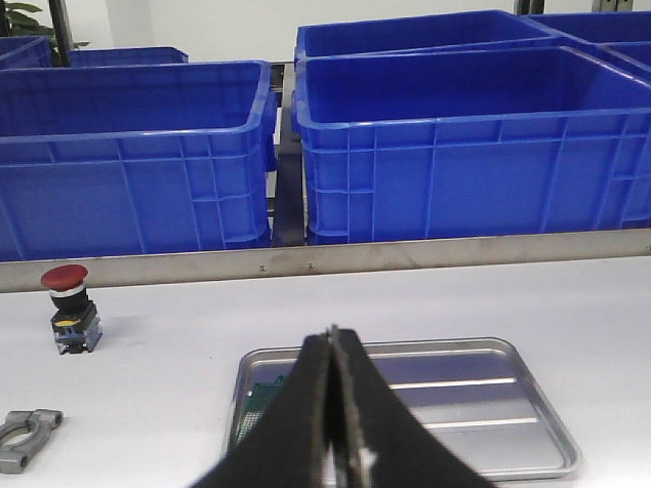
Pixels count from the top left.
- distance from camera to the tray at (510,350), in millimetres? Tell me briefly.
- Estimated at 434 millimeters.
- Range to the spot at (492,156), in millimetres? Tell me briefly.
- Depth: 542 millimeters.
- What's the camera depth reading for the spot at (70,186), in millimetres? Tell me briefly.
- Roughly 543 millimeters.
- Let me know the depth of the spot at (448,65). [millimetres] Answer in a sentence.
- The spot at (448,65) sits about 779 millimeters away.
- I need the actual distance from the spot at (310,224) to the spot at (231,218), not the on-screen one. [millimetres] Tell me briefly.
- About 95 millimeters.
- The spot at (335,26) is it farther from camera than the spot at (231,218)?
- Yes.
